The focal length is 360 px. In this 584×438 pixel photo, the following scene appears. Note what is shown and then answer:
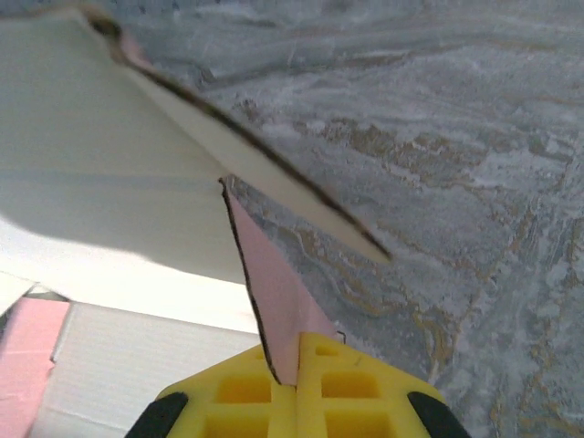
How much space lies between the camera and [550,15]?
288 mm

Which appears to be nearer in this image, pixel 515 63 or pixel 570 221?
pixel 570 221

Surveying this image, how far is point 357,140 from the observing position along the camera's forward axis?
10.95 inches

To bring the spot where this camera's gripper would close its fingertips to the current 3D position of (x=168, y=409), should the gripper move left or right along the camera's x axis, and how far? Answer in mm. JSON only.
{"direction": "left", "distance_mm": 22}

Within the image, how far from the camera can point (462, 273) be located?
212 millimetres

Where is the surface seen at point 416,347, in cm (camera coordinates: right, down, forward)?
(6.9, 7.2, 20.0)

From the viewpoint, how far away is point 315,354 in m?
0.08

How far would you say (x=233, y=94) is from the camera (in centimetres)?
34.1

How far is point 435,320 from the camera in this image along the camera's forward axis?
204 millimetres

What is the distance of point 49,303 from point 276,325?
19.8cm

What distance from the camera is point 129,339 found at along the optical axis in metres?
0.21

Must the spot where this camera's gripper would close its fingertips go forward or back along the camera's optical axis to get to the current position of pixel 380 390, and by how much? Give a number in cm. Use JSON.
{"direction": "back", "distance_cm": 2.8}

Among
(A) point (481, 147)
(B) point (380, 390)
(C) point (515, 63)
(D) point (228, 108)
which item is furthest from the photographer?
(D) point (228, 108)

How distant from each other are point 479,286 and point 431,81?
0.17m

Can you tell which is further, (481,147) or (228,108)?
(228,108)

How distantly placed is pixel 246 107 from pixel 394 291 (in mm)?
212

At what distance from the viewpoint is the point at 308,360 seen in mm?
76

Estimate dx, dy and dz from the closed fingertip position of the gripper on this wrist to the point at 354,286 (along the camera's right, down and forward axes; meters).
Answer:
(0.038, 0.007, 0.132)

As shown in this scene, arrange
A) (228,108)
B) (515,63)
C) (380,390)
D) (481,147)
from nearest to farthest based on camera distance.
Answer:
1. (380,390)
2. (481,147)
3. (515,63)
4. (228,108)

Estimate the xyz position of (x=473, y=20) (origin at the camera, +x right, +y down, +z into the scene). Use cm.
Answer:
(15.7, -17.4, 30.8)

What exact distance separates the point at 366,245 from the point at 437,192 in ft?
0.20

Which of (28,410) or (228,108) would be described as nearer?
(28,410)

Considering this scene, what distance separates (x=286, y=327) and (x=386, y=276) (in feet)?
0.51

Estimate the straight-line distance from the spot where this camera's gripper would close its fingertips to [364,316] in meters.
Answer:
0.13

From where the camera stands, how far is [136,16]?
466 mm

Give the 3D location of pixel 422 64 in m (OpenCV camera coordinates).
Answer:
(0.109, -0.131, 0.298)

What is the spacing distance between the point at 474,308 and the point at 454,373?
0.124ft
